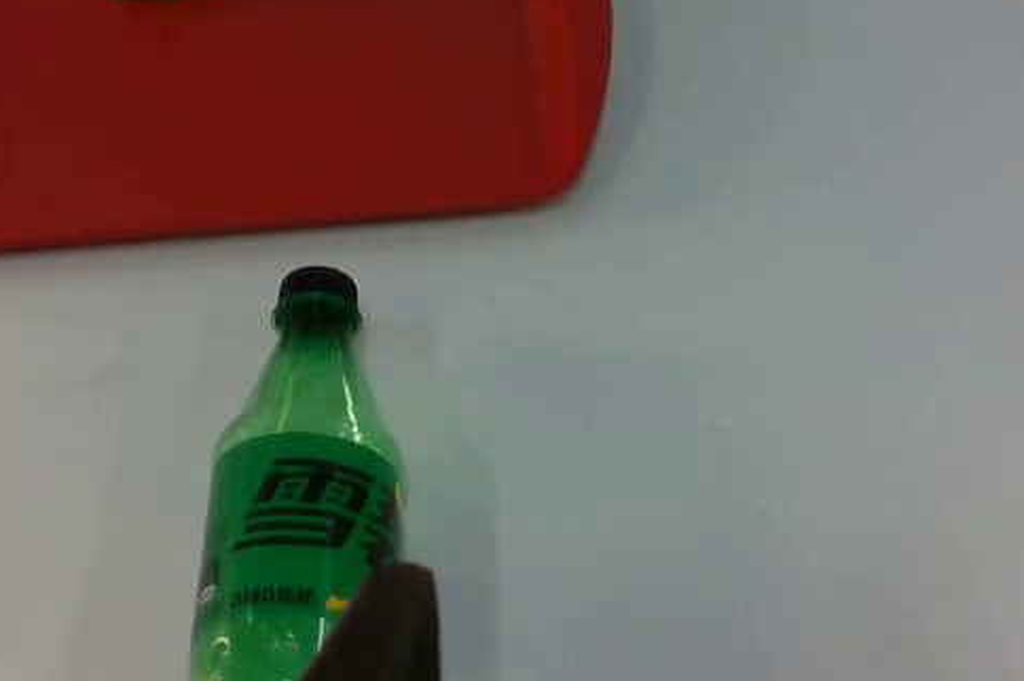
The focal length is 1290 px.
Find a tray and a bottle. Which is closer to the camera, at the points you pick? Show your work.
Tray: pixel (384, 51), depth: about 59.4 cm
Bottle: pixel (305, 504), depth: about 37.7 cm
Depths: 37.7 < 59.4
Answer: bottle
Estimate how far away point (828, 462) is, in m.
0.45
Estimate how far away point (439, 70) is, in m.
0.58
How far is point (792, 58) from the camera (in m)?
0.58
